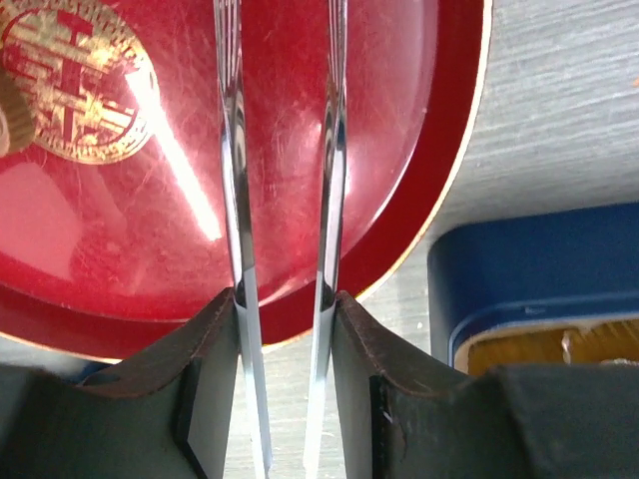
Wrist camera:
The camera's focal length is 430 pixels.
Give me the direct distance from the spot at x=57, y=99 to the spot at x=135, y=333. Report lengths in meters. 0.14 meters
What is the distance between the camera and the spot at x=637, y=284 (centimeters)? 16 centimeters
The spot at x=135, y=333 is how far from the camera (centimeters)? 25 centimeters
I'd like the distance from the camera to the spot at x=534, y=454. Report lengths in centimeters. 3 centimeters
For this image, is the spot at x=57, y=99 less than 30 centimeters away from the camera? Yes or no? Yes
